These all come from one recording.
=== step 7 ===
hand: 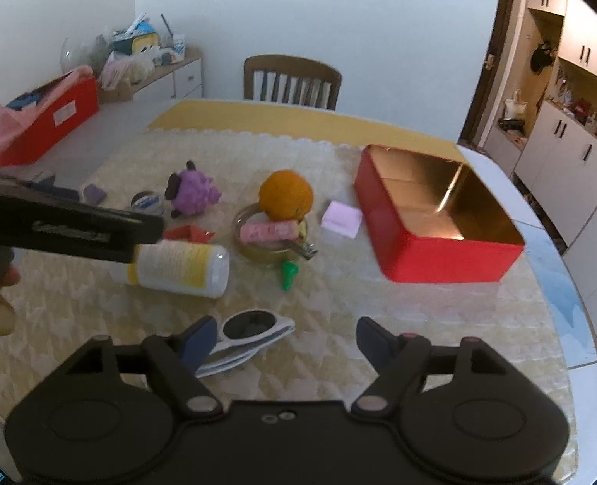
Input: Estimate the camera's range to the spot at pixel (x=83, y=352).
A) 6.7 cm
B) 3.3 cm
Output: A) 6.7 cm
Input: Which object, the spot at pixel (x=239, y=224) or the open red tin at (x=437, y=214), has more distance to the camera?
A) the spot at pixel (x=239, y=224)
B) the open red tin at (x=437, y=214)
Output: B) the open red tin at (x=437, y=214)
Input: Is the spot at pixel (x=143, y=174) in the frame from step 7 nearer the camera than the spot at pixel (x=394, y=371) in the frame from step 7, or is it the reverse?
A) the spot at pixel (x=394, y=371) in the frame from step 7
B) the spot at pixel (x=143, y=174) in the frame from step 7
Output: A) the spot at pixel (x=394, y=371) in the frame from step 7
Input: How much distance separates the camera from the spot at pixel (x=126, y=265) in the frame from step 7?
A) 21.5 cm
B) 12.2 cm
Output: A) 21.5 cm
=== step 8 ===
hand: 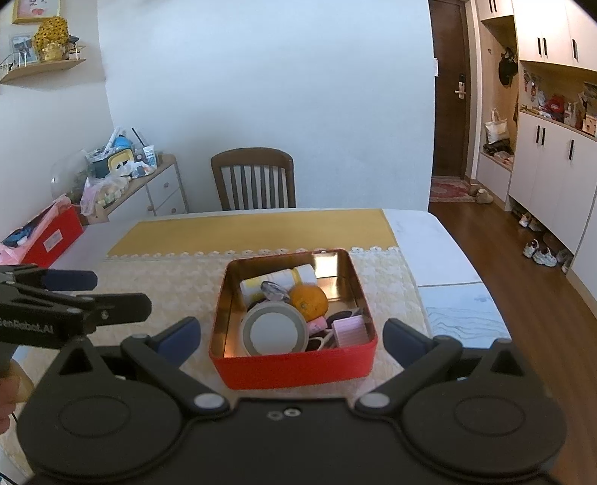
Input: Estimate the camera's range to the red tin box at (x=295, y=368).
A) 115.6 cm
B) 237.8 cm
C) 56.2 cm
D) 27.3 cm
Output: D) 27.3 cm
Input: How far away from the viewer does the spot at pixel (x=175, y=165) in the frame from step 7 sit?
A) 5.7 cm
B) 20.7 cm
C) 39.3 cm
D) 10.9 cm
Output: C) 39.3 cm
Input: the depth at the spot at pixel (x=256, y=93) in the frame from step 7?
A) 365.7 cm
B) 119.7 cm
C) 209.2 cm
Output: B) 119.7 cm
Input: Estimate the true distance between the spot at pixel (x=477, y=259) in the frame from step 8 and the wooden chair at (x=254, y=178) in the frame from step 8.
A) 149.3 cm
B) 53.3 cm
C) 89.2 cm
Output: A) 149.3 cm
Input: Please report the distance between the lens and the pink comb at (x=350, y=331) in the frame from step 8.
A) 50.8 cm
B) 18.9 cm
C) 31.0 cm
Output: C) 31.0 cm
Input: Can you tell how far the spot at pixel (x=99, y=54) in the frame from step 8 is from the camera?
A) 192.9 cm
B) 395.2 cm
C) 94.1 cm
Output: C) 94.1 cm
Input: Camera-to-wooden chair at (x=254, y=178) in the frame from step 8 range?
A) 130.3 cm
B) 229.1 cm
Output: A) 130.3 cm
